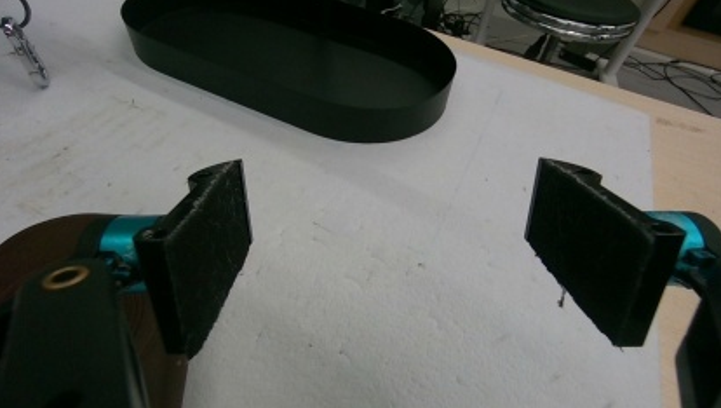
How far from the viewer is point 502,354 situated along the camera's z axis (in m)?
0.176

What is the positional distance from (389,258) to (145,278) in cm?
14.7

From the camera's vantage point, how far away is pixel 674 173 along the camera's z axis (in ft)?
1.010

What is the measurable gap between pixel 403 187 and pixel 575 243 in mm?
155

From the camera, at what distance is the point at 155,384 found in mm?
133

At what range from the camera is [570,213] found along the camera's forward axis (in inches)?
3.72

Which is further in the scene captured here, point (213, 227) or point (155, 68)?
point (155, 68)

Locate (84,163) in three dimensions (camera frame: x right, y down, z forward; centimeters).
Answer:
(-17.2, -2.5, 23.3)

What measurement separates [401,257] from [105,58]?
0.301 m

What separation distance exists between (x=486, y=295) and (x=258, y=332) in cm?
11.5

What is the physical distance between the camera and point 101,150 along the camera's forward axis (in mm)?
241

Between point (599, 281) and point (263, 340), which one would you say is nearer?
point (599, 281)

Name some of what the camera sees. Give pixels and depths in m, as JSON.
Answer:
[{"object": "brown zipped pouch", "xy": [16, 246], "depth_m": 0.160}, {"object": "small metal clasp", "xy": [30, 63], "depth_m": 0.277}, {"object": "tray", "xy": [338, 115], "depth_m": 0.255}]

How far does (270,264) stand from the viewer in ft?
0.647

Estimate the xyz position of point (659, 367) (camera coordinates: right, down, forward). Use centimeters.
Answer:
(14.2, 7.8, 18.0)

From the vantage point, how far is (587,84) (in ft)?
1.233

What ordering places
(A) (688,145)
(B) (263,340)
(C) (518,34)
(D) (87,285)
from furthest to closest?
(C) (518,34)
(A) (688,145)
(B) (263,340)
(D) (87,285)

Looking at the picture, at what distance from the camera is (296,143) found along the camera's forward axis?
0.863 ft
